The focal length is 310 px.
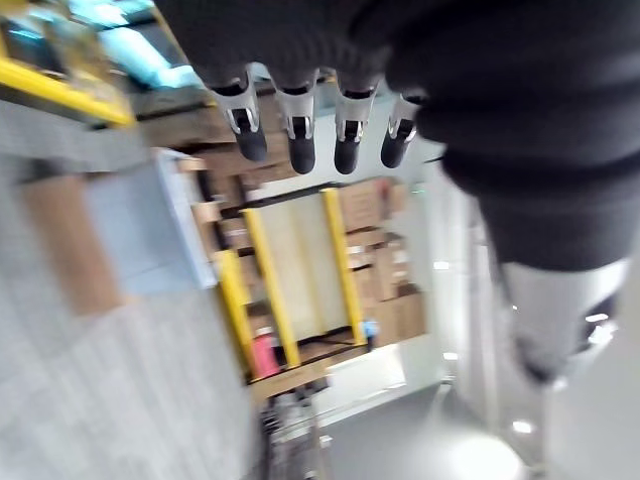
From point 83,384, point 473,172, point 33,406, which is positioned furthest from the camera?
point 83,384

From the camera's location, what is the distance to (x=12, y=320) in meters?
0.688

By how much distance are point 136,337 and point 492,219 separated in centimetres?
123.6

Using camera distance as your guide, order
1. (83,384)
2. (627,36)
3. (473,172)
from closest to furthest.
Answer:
1. (627,36)
2. (473,172)
3. (83,384)

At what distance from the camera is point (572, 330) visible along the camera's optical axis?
0.080m

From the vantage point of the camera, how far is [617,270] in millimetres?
65

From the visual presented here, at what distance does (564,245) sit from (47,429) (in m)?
1.000

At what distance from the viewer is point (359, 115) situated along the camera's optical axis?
165mm

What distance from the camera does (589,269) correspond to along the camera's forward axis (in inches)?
2.53

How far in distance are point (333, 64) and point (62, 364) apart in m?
1.019

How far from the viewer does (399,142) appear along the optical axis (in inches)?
7.74

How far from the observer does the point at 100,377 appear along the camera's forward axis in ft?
2.847

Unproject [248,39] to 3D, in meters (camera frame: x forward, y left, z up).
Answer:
(0.063, 0.014, 0.038)

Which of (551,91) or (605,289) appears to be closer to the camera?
(551,91)

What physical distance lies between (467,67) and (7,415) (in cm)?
94.1

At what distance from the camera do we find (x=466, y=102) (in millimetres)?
55

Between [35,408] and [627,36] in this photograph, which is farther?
[35,408]

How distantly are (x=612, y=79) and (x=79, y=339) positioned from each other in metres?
1.098

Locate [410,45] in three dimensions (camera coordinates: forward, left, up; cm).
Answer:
(5.4, -1.5, 3.2)

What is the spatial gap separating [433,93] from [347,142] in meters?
0.134

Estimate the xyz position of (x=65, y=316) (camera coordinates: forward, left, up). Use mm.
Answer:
(828, 672, -202)

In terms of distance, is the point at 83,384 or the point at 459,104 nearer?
the point at 459,104

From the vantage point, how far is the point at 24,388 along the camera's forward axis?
2.177 ft
